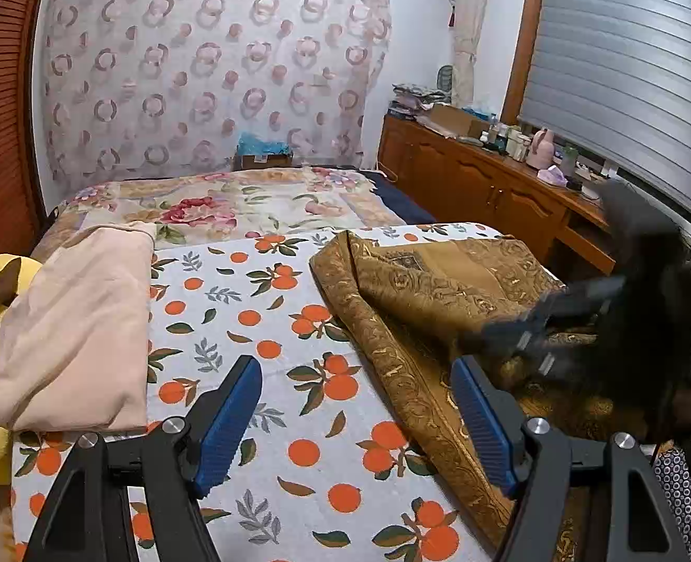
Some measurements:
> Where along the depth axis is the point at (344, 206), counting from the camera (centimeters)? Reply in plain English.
The point at (344, 206) appears at a camera distance of 118 centimetres.
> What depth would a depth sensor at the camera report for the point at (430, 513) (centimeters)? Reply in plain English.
The depth of the point at (430, 513) is 16 centimetres.
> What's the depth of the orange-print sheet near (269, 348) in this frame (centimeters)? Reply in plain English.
The depth of the orange-print sheet near (269, 348) is 25 centimetres.
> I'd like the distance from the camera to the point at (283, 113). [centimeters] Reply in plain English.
From the viewpoint of this photo, the point at (283, 113) is 181 centimetres away.
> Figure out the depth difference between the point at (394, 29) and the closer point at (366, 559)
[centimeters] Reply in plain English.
Behind the point at (366, 559), at a greater camera distance, sits the point at (394, 29), by 156 centimetres.
